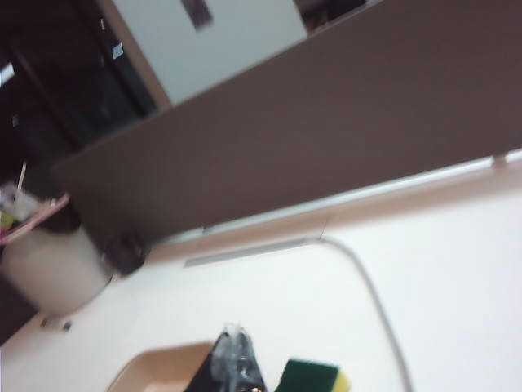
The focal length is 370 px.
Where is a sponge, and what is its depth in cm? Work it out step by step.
Pixel: (303, 376)
Opposite edges: (282, 375), (343, 375)
Size in the image = 343 - 282 = 61 px
Physical size ≈ 6.8 cm
Distance = focal length · physical size / size in the image = 370 · 6.8 / 61 = 41.2 cm
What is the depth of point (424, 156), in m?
0.654
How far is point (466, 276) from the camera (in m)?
0.452
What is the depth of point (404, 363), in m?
0.391
